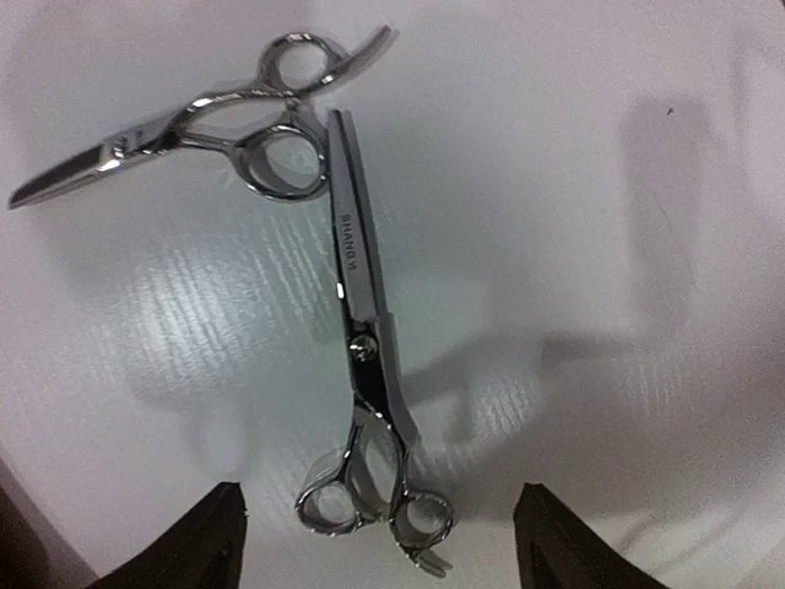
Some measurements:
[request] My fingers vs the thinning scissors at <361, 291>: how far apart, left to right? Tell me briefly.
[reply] Roughly 0.6 centimeters left for the thinning scissors at <361, 291>.
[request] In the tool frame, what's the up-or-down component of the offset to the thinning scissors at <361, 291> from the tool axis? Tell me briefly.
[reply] Around 3.7 centimeters up, I think.
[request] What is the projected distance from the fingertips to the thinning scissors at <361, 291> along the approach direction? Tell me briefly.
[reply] 4.6 centimeters ahead.
